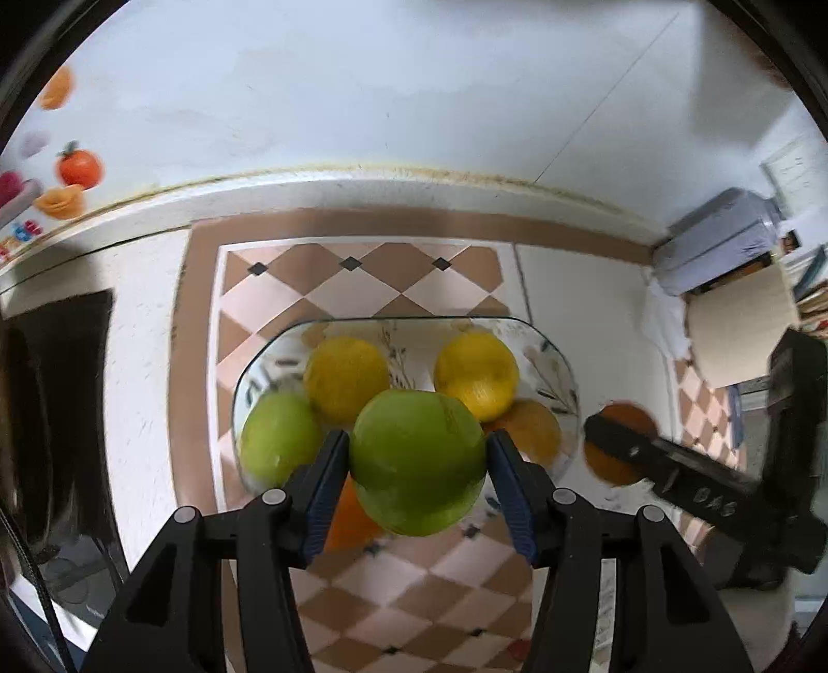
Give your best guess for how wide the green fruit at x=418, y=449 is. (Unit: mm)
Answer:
About 46mm, judging by the image.
